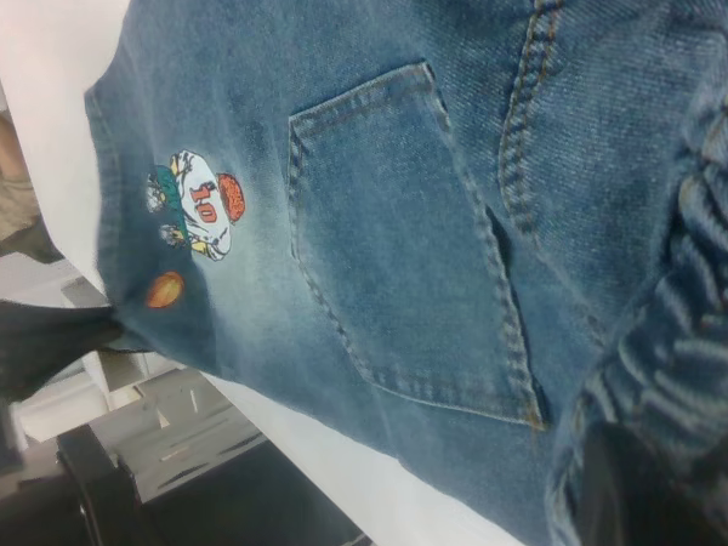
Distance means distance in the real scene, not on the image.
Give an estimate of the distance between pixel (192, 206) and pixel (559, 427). 262 mm or so.
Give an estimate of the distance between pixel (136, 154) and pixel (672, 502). 428 mm or so.
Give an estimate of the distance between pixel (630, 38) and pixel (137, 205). 384 mm or so.
